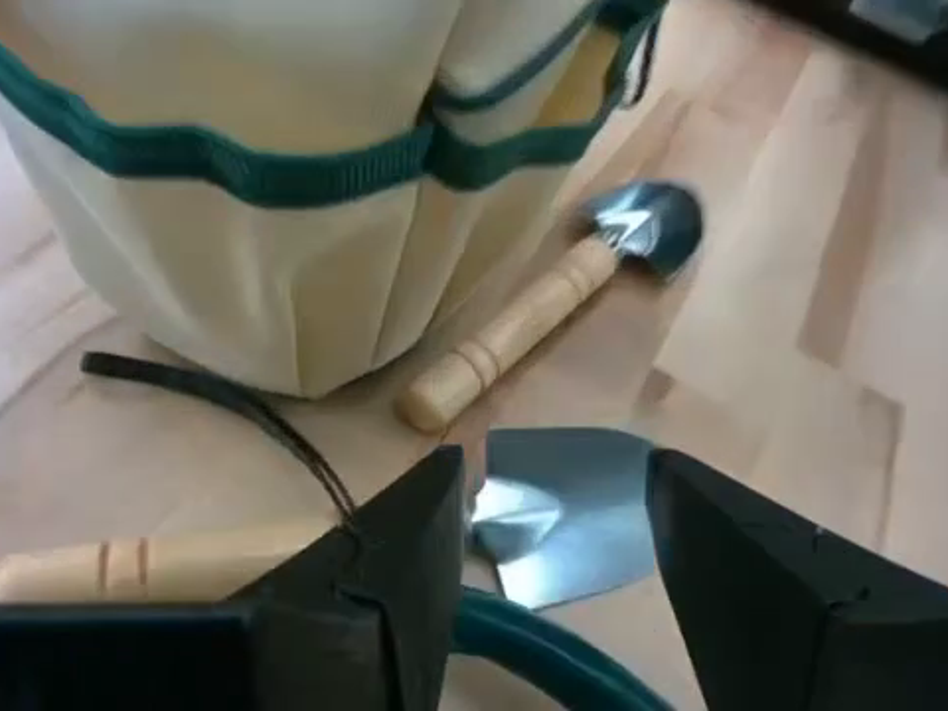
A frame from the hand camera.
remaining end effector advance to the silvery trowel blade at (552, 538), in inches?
Approximately 2.1 inches.
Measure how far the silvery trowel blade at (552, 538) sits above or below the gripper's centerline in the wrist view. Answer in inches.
It's 2.0 inches down.
